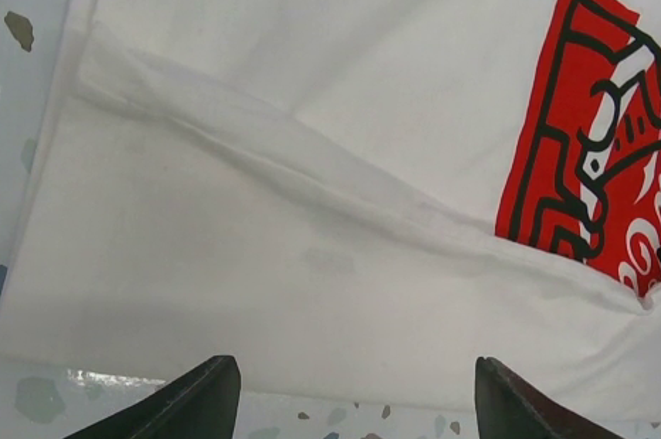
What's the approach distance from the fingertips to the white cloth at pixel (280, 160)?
11.7 cm.
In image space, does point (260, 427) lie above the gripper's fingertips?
No.
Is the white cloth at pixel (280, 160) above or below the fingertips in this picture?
Above.
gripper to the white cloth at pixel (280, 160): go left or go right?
Left.
